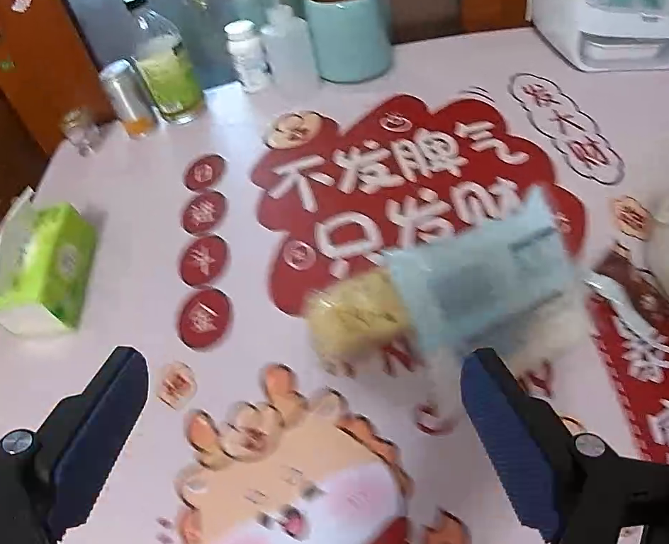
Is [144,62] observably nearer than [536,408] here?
No

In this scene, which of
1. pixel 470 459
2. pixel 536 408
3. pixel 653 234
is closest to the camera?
pixel 536 408

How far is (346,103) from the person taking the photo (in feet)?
1.75

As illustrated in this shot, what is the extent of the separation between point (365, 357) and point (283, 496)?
0.410ft

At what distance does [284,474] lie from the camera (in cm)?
29.7

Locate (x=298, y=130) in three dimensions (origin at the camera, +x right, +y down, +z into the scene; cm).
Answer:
(-4.3, -17.4, 51.6)

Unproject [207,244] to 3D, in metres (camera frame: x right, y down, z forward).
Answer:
(-0.130, -0.027, 0.432)

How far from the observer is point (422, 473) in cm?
28.4

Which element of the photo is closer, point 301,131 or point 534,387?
point 534,387

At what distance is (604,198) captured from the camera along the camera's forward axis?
388mm

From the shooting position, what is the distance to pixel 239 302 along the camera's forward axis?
38.7 centimetres

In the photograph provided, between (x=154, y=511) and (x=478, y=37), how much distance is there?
0.73 m

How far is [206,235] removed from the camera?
0.44m

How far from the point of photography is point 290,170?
18.72 inches

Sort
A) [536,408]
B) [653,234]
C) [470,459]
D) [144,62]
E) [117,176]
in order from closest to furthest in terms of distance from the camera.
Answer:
[536,408]
[470,459]
[653,234]
[144,62]
[117,176]

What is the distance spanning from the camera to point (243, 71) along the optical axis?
21.68 inches

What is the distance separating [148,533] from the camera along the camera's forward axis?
10.87 inches

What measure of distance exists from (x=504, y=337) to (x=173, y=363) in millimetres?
272

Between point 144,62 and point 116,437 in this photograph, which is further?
point 144,62

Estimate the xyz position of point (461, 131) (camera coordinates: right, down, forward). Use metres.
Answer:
(0.149, -0.159, 0.472)

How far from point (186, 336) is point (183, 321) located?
0.02 m

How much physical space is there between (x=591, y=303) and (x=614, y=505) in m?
0.32

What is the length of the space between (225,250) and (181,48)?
0.29 metres
